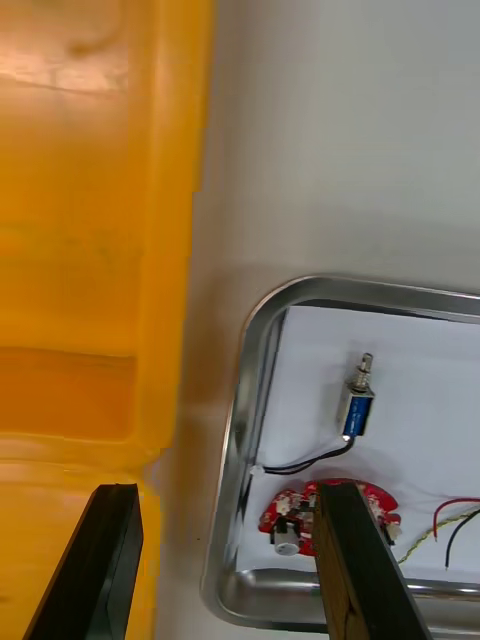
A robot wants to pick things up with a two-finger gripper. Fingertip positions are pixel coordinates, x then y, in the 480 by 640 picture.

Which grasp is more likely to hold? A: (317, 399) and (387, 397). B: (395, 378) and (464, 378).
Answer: A

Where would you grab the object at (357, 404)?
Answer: [[321, 401], [381, 404]]

